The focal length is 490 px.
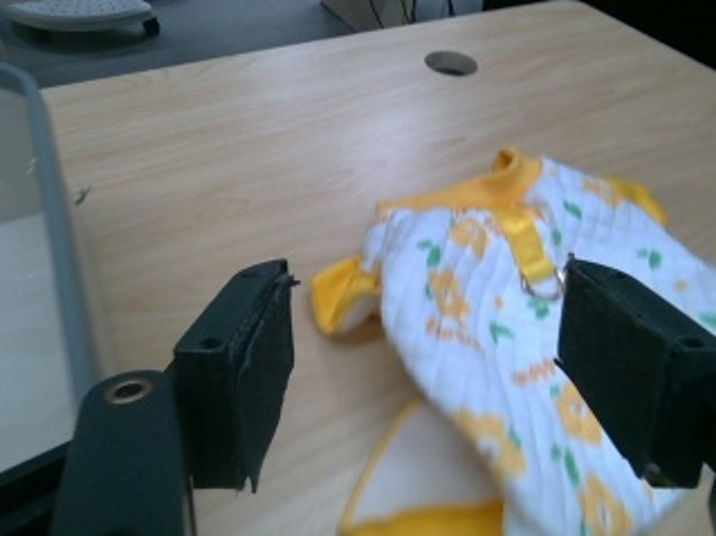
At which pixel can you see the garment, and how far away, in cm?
(530, 301), 24.5 cm

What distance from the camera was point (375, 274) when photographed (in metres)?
0.238

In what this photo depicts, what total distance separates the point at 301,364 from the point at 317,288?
0.040 metres

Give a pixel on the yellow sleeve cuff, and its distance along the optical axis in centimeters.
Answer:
(342,299), 24.2 centimeters

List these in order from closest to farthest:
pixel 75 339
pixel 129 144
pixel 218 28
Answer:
pixel 75 339 → pixel 129 144 → pixel 218 28

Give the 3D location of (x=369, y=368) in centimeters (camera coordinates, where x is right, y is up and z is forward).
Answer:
(0.6, -4.9, 23.5)

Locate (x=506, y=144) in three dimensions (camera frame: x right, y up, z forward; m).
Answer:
(0.113, 0.094, 0.365)

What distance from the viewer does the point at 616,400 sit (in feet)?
0.260

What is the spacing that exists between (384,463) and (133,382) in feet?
0.522

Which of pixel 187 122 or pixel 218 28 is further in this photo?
pixel 218 28

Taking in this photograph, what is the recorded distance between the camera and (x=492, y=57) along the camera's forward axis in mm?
458

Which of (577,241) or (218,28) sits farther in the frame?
(218,28)

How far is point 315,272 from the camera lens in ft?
0.895

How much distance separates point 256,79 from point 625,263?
1.021 feet

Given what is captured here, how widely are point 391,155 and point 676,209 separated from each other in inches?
7.93

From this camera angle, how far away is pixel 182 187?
1.028 ft

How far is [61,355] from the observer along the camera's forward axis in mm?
231

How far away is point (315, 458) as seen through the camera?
206 mm

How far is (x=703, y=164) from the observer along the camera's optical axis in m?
0.363
